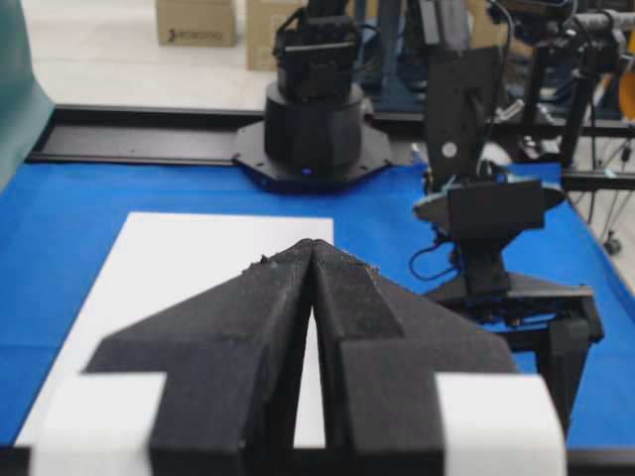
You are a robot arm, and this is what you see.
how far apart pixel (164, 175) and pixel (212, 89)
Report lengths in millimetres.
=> 2329 millimetres
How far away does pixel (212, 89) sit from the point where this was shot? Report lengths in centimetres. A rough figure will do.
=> 300 centimetres
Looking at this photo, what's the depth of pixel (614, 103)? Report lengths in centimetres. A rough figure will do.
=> 237 centimetres
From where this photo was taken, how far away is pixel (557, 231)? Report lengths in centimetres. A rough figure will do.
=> 69 centimetres
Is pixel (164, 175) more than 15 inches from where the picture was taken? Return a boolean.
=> true
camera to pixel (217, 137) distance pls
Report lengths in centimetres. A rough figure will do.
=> 86 centimetres
